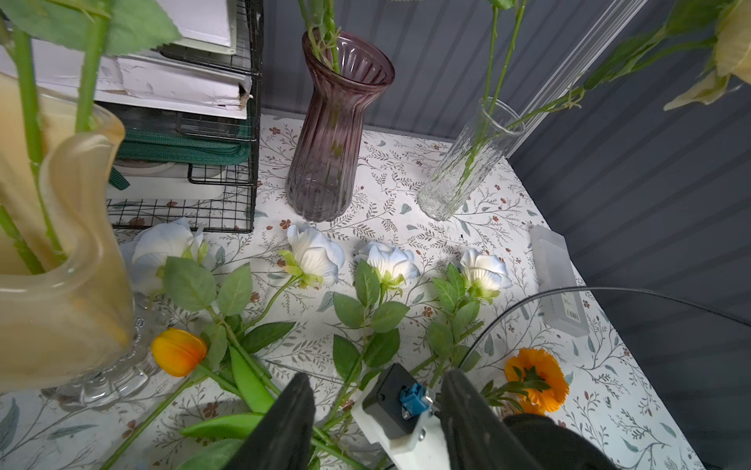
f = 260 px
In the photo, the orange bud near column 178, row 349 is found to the left of the gripper.
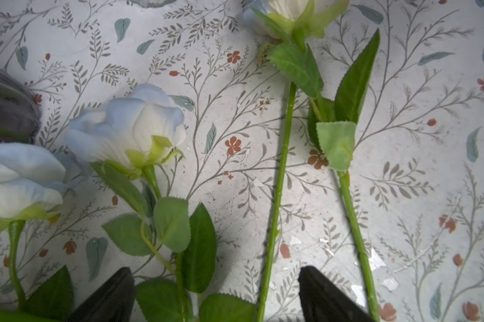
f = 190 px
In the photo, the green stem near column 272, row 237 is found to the right of the gripper.
